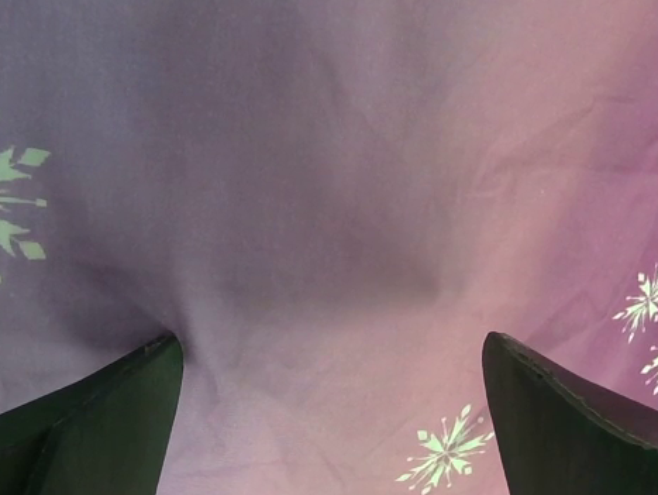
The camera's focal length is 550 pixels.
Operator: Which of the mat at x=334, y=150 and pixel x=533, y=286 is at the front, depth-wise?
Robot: That's the mat at x=334, y=150.
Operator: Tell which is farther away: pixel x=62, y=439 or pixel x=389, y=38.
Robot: Pixel x=389, y=38, it's more distant.
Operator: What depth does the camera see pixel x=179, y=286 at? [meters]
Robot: 0.143 meters, roughly.
